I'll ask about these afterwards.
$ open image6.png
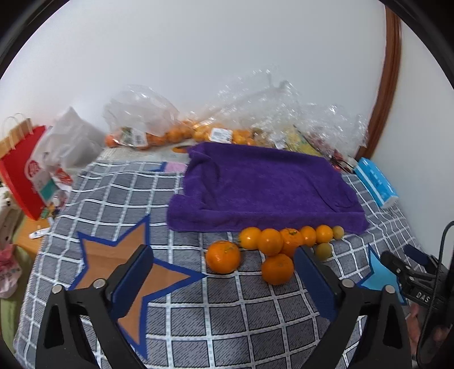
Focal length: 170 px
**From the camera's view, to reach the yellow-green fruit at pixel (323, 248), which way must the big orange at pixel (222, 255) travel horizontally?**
right

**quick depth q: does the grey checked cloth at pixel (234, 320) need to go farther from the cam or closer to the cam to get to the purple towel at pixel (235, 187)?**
farther

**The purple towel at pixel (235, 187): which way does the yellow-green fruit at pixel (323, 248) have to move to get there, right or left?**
left

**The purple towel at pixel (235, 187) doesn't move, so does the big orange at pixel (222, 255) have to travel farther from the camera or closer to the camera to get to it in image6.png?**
farther

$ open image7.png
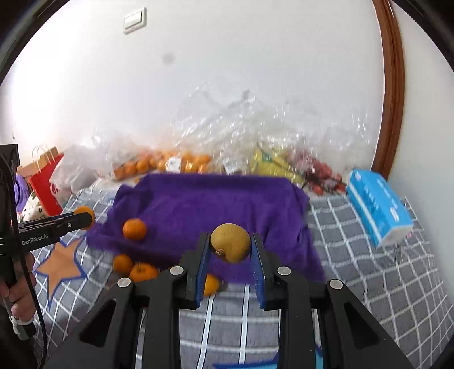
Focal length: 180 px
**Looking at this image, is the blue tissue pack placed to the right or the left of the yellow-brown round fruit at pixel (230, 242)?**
right

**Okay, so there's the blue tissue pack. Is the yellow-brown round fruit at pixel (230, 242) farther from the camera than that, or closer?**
closer

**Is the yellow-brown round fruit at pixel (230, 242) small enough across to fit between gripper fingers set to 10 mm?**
no

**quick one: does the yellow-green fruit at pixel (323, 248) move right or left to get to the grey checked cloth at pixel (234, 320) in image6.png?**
left

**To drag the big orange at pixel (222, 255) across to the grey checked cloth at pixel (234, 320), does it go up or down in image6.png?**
down

